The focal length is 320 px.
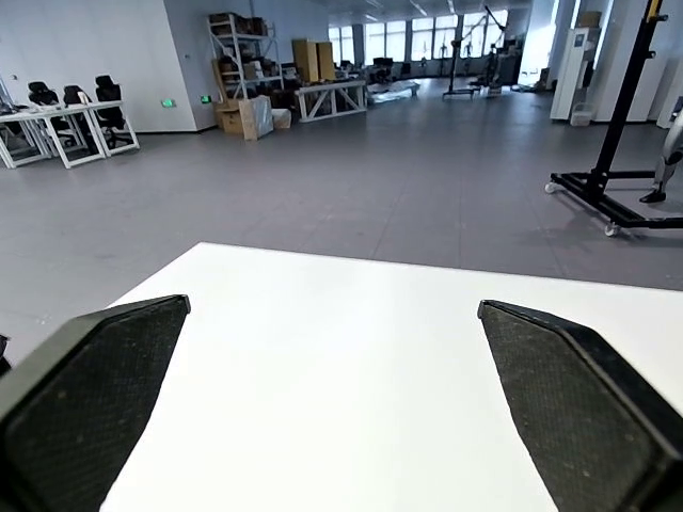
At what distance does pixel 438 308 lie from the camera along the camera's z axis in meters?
0.37

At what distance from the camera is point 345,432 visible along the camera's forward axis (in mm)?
256

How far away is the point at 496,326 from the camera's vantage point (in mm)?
89

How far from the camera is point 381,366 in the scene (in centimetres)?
30.9

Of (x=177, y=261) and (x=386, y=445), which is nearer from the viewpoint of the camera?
(x=386, y=445)

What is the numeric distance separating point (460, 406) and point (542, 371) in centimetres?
22.4

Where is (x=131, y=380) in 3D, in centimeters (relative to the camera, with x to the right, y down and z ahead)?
(-4.7, 2.3, 7.3)

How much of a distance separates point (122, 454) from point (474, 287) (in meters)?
0.39

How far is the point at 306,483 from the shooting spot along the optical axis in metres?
0.23

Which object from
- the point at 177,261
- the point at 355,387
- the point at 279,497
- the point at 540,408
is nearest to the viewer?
the point at 540,408

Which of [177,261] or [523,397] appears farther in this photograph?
[177,261]

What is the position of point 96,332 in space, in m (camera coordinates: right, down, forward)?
(-0.048, 0.010, 0.064)

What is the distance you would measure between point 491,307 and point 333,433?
0.21 meters

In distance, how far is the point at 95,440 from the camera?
0.06m

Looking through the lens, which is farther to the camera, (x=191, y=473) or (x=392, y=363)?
(x=392, y=363)

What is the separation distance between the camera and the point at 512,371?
0.08 metres

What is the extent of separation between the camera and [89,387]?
6.0 cm

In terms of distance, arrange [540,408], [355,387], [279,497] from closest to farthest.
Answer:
[540,408] < [279,497] < [355,387]

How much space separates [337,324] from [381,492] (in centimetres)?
17.3

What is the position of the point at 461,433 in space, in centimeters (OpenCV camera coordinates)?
(9.2, 11.8, 24.9)

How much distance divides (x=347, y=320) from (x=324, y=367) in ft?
0.23

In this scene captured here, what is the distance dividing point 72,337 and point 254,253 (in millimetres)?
464

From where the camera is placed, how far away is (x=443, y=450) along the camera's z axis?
0.24m
